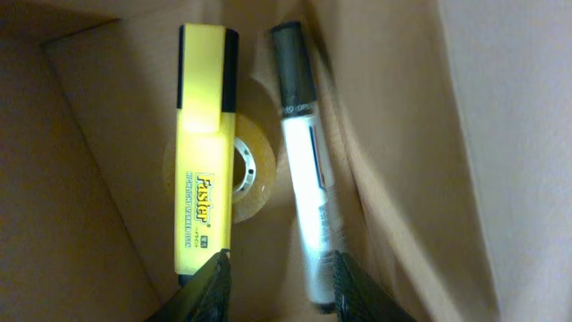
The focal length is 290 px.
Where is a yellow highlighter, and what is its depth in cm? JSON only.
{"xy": [207, 41], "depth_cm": 11.6}
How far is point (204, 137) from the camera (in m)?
0.12
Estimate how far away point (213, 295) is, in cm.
7.1
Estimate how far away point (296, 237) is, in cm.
16.7
